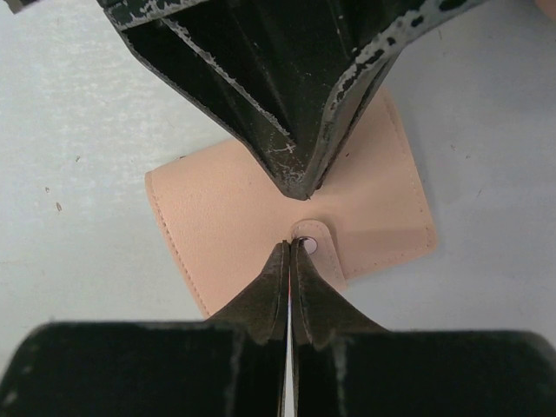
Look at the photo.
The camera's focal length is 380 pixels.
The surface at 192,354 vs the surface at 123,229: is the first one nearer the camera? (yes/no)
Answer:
yes
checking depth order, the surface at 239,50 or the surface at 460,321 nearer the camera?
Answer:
the surface at 239,50
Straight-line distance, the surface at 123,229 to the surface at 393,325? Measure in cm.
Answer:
14.2 centimeters
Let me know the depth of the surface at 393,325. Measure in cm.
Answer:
19.2 centimeters
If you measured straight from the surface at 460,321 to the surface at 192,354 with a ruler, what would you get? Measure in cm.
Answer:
19.5 centimeters
